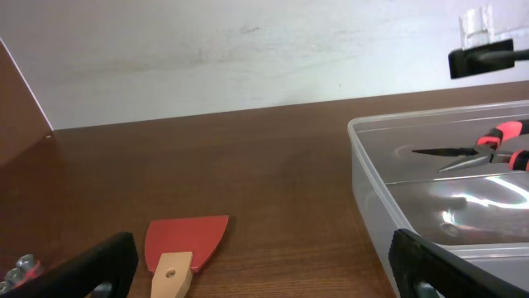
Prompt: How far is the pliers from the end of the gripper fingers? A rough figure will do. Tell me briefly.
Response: Approximately 25 centimetres.

